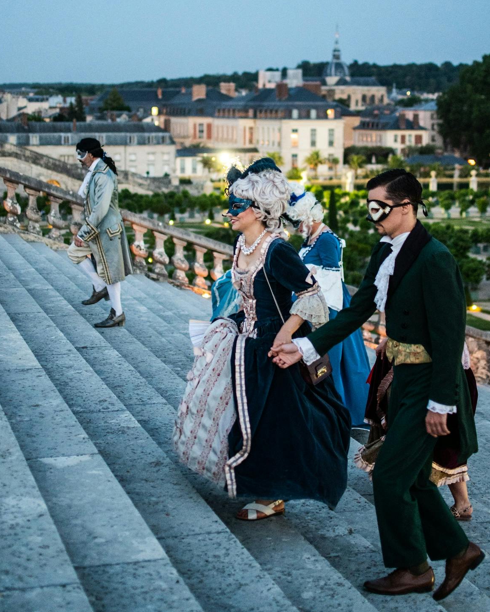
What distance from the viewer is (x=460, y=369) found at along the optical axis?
125 inches

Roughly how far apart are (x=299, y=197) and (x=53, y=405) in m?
1.98

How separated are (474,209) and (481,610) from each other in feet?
194

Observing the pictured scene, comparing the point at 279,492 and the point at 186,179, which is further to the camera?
the point at 186,179

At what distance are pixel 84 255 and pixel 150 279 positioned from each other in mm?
3264

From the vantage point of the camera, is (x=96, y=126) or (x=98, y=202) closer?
(x=98, y=202)

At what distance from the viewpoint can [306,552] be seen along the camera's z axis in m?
3.38

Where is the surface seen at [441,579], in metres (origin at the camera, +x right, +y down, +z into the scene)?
(0.74, 1.03, 3.47)

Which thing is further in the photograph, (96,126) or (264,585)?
(96,126)

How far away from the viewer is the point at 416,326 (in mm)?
3238

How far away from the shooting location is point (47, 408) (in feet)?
13.3

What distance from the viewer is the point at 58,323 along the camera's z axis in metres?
6.63

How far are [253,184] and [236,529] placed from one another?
4.47 feet

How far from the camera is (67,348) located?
5.48 meters

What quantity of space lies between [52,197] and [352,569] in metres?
7.75

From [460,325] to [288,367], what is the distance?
73 cm

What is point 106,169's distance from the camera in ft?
22.1

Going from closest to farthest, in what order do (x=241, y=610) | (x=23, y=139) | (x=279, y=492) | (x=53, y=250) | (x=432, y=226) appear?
(x=241, y=610), (x=279, y=492), (x=53, y=250), (x=432, y=226), (x=23, y=139)

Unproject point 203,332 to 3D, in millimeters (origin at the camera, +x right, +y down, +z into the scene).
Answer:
(-174, 111, 3923)

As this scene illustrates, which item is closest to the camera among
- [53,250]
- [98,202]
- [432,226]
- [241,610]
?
[241,610]

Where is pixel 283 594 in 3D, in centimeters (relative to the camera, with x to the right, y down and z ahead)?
(12, 90, 290)

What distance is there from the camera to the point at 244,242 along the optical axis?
3893mm

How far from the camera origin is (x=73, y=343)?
605cm
